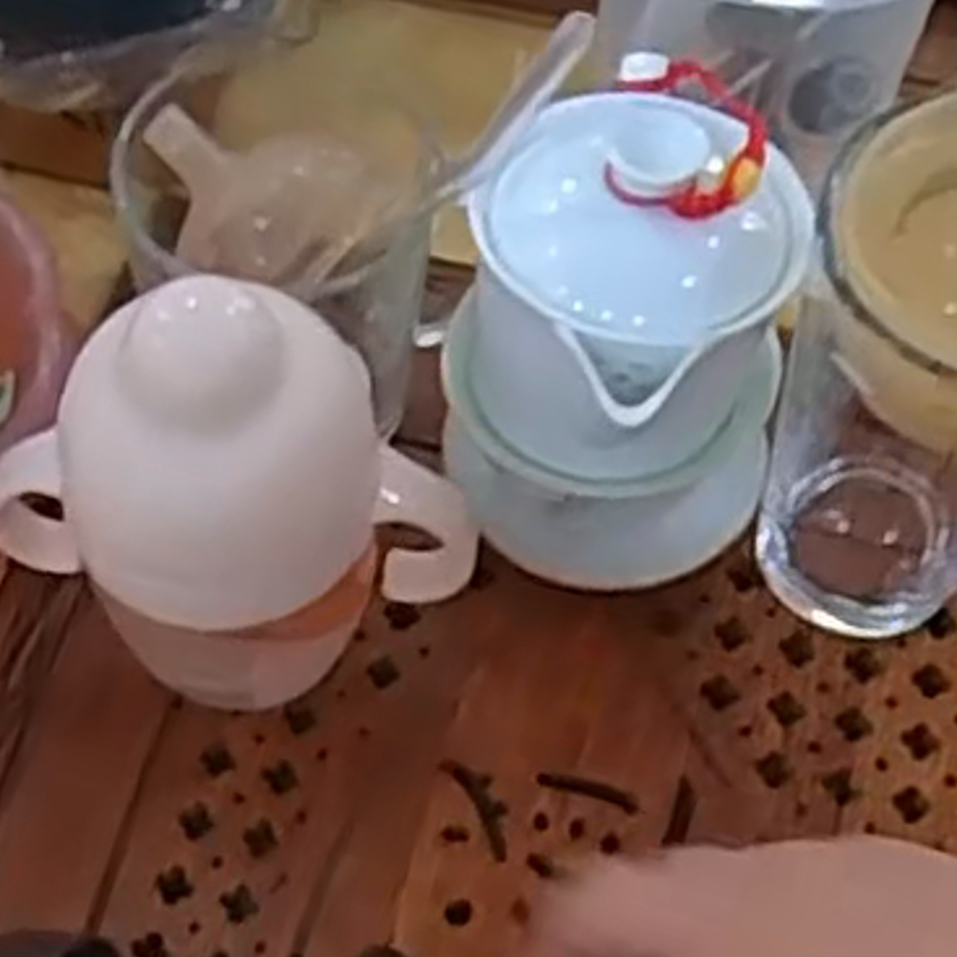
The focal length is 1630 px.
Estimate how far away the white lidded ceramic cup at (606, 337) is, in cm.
45.0
